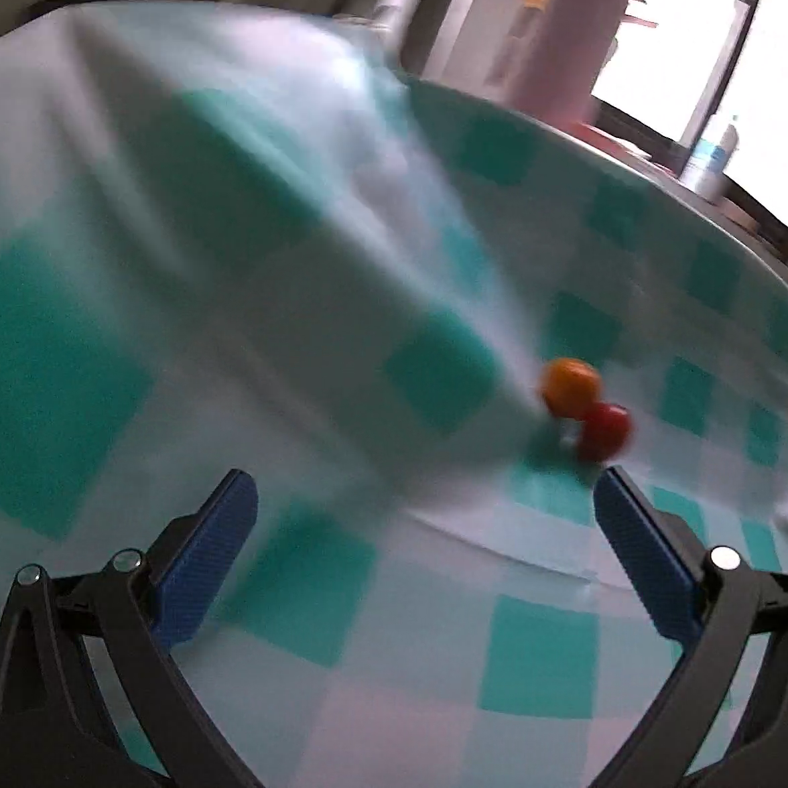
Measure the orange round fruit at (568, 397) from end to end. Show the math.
Physical size ≈ 3.8 cm
Endpoints: (566, 419), (574, 358)
Size in pixels = √((574 − 566)² + (419 − 358)²) = 62 px
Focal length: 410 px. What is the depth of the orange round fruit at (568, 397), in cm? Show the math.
Distance from the camera = focal length × physical size ÷ size in pixels = 410 × 3.8 ÷ 62 = 25.1 cm
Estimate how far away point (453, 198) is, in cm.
28.2
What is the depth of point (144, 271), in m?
0.089
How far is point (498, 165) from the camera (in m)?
0.290
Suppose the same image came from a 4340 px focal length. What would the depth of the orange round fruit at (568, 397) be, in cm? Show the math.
Distance from the camera = focal length × physical size ÷ size in pixels = 4340 × 3.8 ÷ 62 = 266.0 cm
